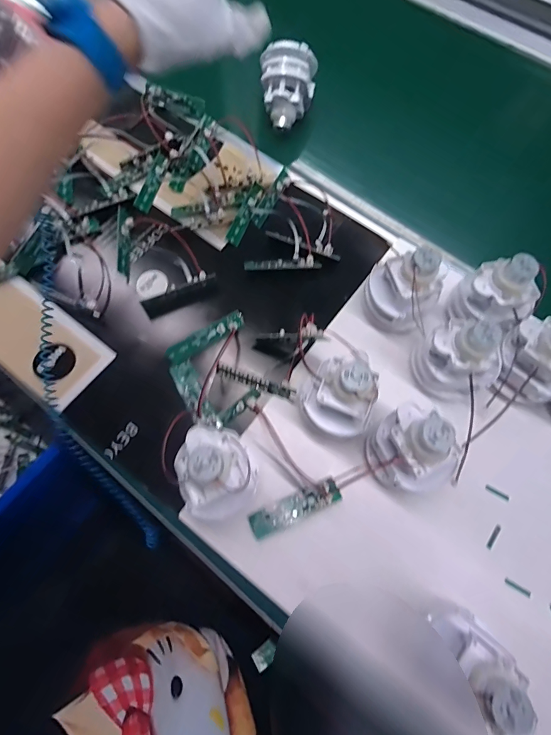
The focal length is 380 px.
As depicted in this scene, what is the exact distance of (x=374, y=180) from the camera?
39.93 inches

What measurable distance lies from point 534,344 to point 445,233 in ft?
2.560

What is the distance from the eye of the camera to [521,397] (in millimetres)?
349

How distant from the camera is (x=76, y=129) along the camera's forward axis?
229mm

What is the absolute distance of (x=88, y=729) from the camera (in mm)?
211

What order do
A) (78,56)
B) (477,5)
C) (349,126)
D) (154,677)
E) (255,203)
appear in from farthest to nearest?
(349,126) → (477,5) → (255,203) → (154,677) → (78,56)

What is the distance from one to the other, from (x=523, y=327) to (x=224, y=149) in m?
0.399

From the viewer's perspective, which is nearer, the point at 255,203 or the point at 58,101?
the point at 58,101

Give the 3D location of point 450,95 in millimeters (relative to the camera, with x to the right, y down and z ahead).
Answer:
(400, -622, 862)

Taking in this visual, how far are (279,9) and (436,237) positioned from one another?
652 mm

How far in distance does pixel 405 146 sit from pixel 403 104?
0.290ft

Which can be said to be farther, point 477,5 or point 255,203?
point 477,5

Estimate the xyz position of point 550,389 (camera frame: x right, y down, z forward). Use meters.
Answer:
(0.244, 0.020, 0.334)

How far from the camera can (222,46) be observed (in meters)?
0.256

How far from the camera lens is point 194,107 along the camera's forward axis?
0.491 meters

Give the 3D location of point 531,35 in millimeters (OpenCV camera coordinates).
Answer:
(476, -617, 701)

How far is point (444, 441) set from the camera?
0.898 feet

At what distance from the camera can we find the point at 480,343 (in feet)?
0.999

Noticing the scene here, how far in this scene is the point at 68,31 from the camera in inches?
7.84

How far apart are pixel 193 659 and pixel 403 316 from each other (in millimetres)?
355

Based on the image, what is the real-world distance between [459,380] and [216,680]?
1.091 ft

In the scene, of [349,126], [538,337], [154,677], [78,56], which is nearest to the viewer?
[78,56]

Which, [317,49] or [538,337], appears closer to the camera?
[538,337]
